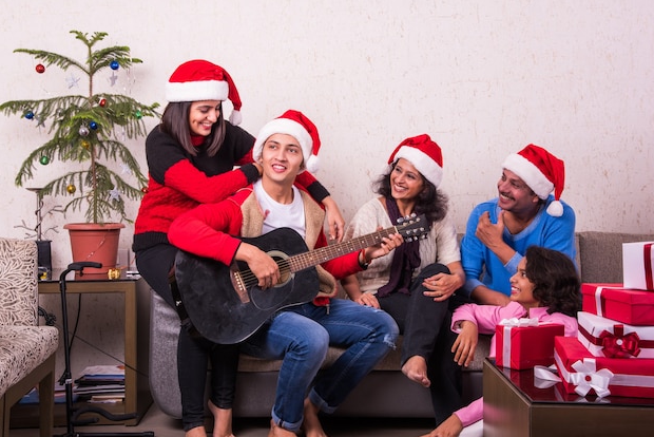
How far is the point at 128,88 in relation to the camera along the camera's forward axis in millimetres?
3184

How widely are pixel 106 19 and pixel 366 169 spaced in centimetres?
133

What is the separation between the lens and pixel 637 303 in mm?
1376

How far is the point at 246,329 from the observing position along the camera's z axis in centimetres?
222

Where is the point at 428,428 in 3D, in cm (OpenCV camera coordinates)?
(36, 75, 258)

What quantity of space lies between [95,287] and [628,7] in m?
2.61

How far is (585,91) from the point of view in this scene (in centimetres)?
328

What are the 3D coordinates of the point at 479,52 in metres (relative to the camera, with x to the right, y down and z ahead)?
(0.69, -0.75, 3.25)

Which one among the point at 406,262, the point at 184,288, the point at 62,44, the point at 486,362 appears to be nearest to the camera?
the point at 486,362

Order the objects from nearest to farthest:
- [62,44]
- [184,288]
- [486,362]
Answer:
1. [486,362]
2. [184,288]
3. [62,44]

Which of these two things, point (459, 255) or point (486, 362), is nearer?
point (486, 362)

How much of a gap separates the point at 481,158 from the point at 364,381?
49.2 inches

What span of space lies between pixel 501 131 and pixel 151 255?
1.70m

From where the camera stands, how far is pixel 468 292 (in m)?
2.65

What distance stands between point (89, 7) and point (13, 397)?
1.89 metres

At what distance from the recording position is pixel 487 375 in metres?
1.73

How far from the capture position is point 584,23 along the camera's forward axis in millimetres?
3269

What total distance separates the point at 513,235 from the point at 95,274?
1609 mm

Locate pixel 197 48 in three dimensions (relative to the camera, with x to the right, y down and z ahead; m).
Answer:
(-0.57, -0.75, 3.20)

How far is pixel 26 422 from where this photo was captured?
2655mm

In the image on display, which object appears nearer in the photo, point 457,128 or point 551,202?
point 551,202

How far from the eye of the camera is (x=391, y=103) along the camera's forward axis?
324 cm
